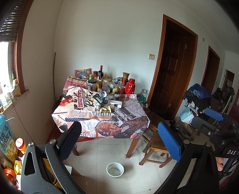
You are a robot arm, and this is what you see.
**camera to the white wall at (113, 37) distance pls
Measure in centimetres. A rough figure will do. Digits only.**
99

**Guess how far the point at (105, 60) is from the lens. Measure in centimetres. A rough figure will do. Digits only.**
112

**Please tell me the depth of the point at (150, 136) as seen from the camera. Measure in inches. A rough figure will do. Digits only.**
53

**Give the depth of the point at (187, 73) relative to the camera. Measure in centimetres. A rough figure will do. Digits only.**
138

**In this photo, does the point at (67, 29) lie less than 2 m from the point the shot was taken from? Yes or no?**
Yes

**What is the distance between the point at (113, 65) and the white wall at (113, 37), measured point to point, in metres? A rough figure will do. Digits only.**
0.37

